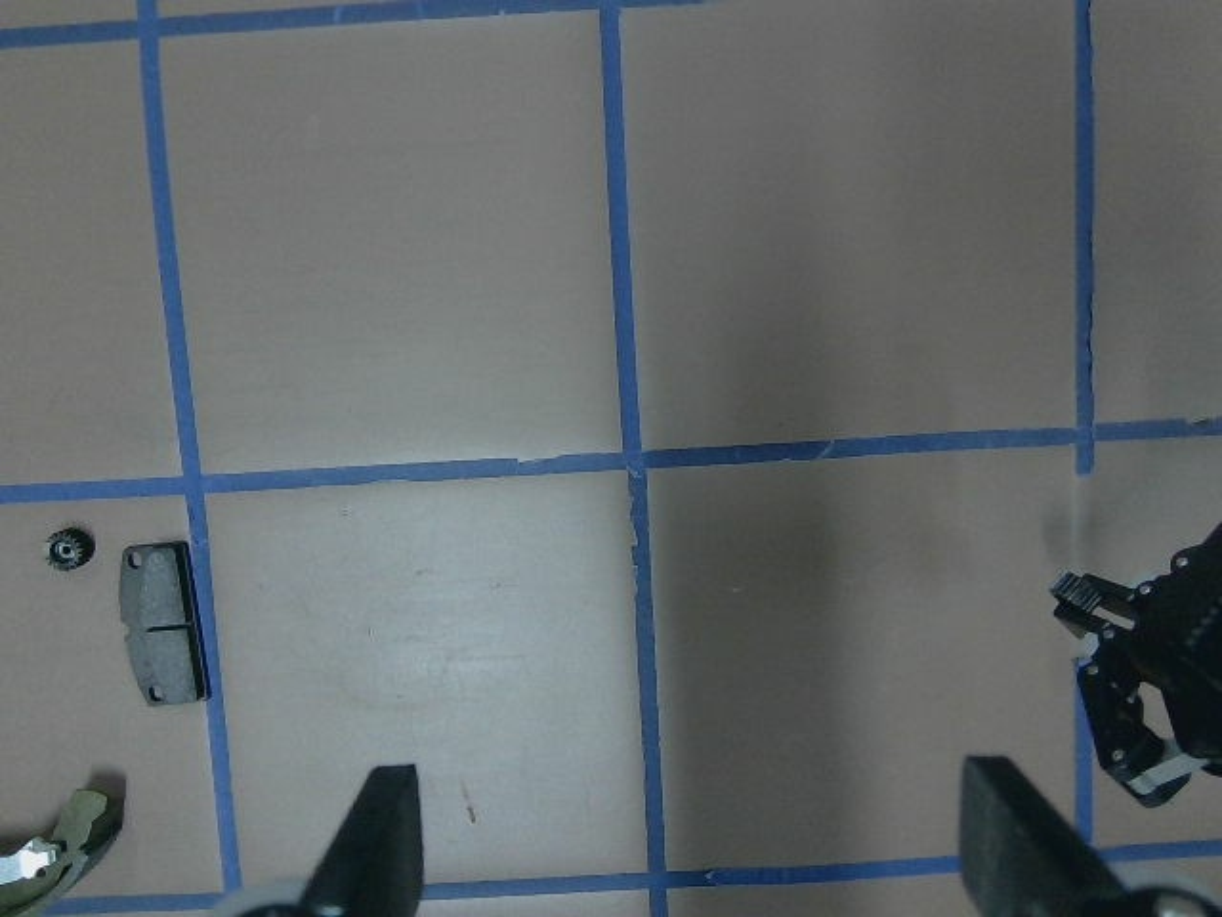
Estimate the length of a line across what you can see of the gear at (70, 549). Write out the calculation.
Actual span ≈ 2.5 cm
Edge pixels: (46, 549), (94, 549)
Span in pixels = 94 - 46 = 48 px
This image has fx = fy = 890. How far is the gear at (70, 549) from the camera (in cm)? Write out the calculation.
Depth = focal length × actual span / span in pixels = 890 × 2.5 / 48 = 46.4 cm
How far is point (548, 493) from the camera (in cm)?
48.3
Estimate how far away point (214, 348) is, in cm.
47.6
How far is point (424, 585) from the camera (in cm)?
48.8
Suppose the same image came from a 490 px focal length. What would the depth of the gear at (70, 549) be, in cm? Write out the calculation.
Depth = focal length × actual span / span in pixels = 490 × 2.5 / 48 = 25.5 cm
